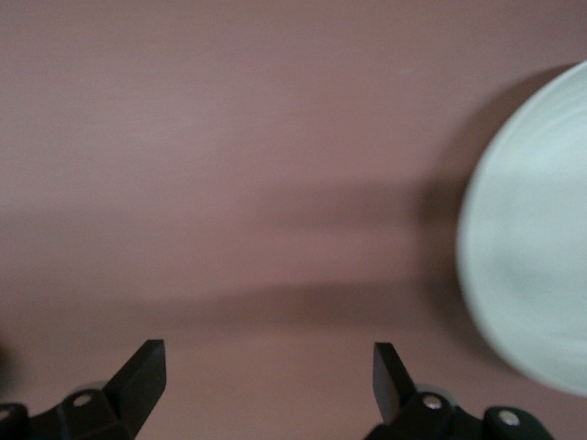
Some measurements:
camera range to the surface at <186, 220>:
24.9 cm.
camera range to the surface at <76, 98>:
23.6 cm.
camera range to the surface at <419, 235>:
24.6 cm.
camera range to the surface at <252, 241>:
25.1 cm.
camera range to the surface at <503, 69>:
22.6 cm.
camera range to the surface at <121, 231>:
25.2 cm.
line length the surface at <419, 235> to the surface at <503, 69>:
11.9 cm.
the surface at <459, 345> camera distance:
26.0 cm.
